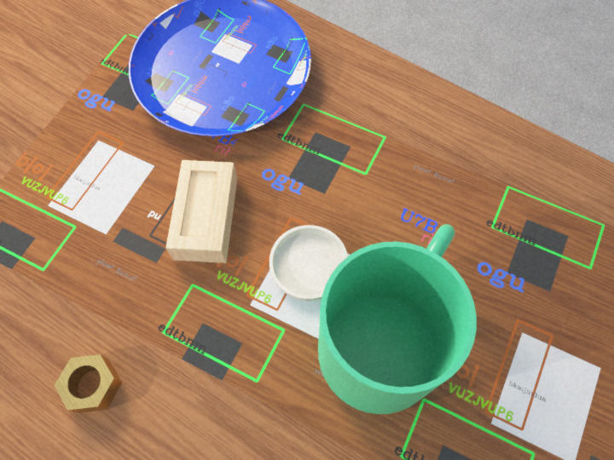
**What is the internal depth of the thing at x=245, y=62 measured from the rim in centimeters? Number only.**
1.3

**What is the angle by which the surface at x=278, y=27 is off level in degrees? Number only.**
37

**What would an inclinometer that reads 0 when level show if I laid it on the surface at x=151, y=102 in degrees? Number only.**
39

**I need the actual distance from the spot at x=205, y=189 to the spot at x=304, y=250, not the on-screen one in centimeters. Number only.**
8.4

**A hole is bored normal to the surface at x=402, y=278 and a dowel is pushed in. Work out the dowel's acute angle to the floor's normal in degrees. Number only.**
90

